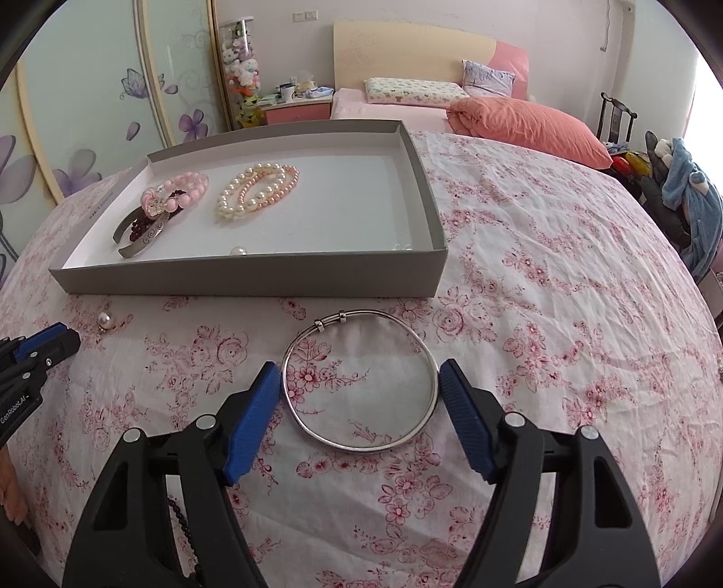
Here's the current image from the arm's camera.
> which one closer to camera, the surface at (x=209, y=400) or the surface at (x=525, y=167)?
Going with the surface at (x=209, y=400).
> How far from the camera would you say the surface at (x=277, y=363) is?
The surface at (x=277, y=363) sits about 128 millimeters away.
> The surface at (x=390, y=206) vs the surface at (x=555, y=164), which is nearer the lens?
Going with the surface at (x=390, y=206).
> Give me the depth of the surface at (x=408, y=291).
Approximately 144 millimeters.
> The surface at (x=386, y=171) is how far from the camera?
About 237 millimeters from the camera.
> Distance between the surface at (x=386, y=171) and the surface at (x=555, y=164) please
roughly 273 millimeters
